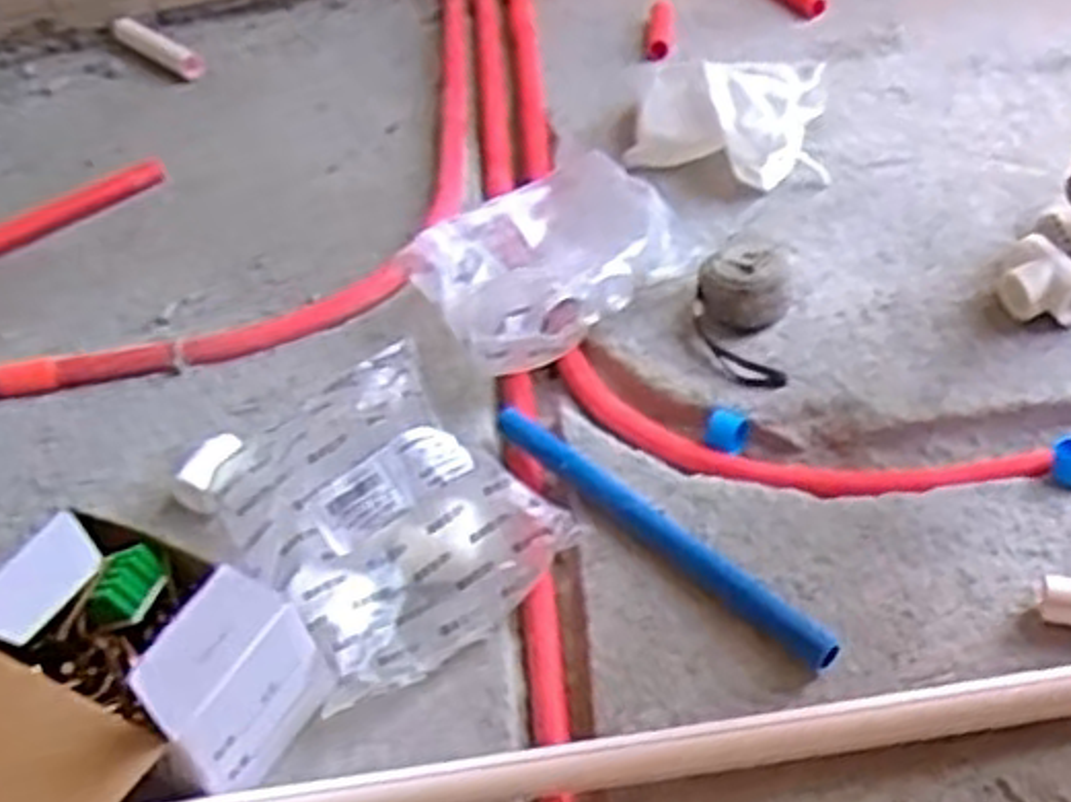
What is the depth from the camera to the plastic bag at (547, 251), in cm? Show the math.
Edges: (449, 330), (653, 185)
Physical span across the line of sight ~ 18.3 cm
Span in pixels = sqrt((653 - 449)**2 + (330 - 185)**2) = 250 px
Focal length ~ 1210 px
Distance from the camera = focal length * physical span / span in pixels = 1210 * 18.3 / 250 = 88.6 cm
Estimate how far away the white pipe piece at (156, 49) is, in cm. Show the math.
Edges: (111, 22), (202, 75)
Physical span across the line of sight ~ 10.4 cm
Span in pixels = sqrt((202 - 111)**2 + (75 - 22)**2) = 105 px
Distance from the camera = focal length * physical span / span in pixels = 1210 * 10.4 / 105 = 119.8 cm
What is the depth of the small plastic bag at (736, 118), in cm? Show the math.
Edges: (634, 112), (823, 112)
Physical span across the line of sight ~ 15.6 cm
Span in pixels = 823 - 634 = 189 px
Distance from the camera = focal length * physical span / span in pixels = 1210 * 15.6 / 189 = 99.9 cm
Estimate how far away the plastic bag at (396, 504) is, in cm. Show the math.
Edges: (301, 403), (469, 649)
Physical span across the line of sight ~ 18.3 cm
Span in pixels = sqrt((469 - 301)**2 + (649 - 403)**2) = 298 px
Distance from the camera = focal length * physical span / span in pixels = 1210 * 18.3 / 298 = 74.3 cm
